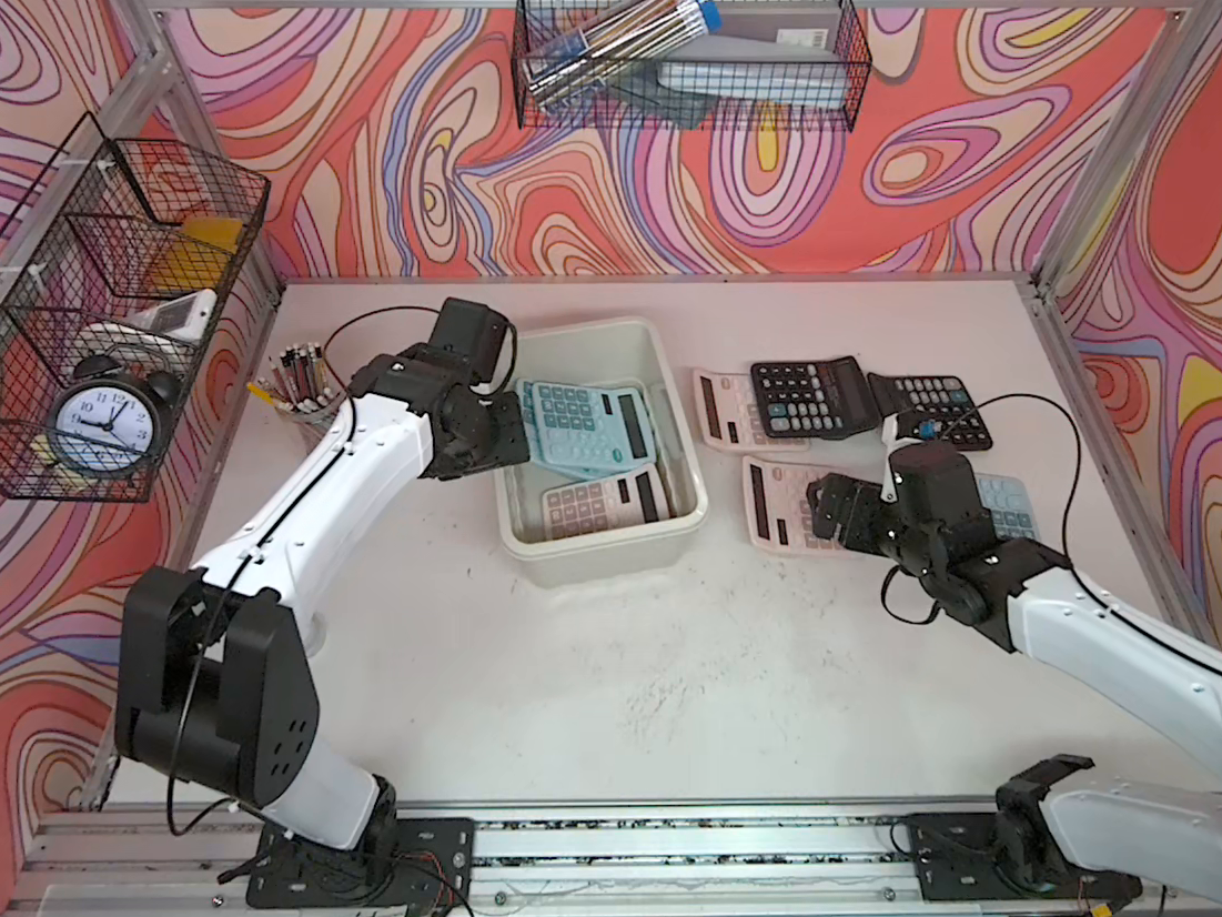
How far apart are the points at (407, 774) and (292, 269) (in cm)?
75.3
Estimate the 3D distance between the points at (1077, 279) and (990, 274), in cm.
11.8
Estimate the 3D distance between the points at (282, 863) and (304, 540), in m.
0.45
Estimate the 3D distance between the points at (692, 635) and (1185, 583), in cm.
60.4
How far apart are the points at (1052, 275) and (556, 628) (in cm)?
90.7
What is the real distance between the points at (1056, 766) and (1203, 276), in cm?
58.3
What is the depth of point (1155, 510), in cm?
102.7
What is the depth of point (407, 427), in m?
0.57
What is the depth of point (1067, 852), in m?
0.63
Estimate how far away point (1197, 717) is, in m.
0.47
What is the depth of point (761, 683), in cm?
85.9
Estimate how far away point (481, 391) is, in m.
0.72
